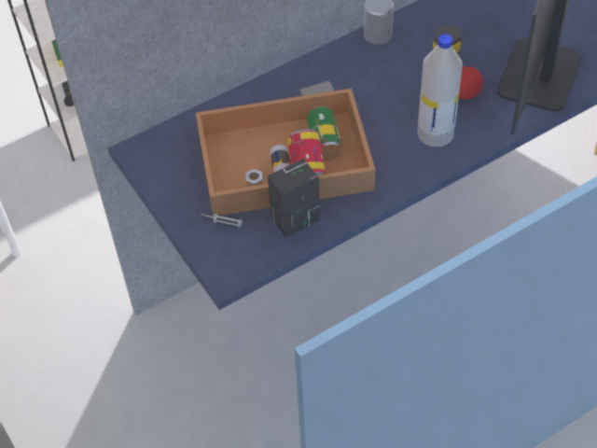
distance camera the can at (306, 149)
In meters, please. Number only.
2.49
Depth reading at the bottle at (439, 93)? In meters, please. Number only.
2.48
Tell me the distance from the viewpoint to the box at (294, 197). In meters, please. Number only.
2.39
At what distance from the camera does the point at (297, 100) appear? In meters, please. Number only.
2.63
Work out how far the point at (210, 167) is from the camera's viewpoint. In meters, please. Number only.
2.61
Distance of the point at (393, 259) from the lens? In meters, please. Number only.
3.58
